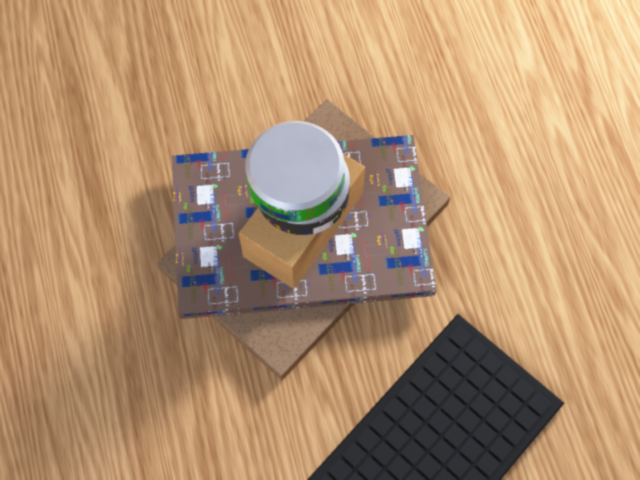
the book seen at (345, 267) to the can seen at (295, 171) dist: 5.7 inches
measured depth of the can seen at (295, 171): 33.1 inches
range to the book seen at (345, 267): 37.3 inches
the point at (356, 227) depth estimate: 37.9 inches
